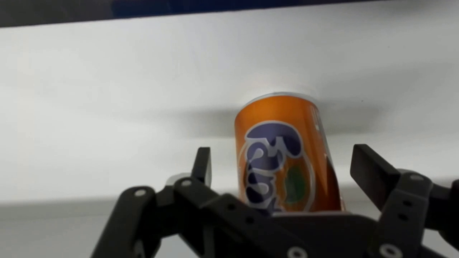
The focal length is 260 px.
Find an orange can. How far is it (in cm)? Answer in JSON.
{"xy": [276, 118], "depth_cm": 14.7}
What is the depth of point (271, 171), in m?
0.13
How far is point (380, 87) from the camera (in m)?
0.16
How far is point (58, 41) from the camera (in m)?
0.13
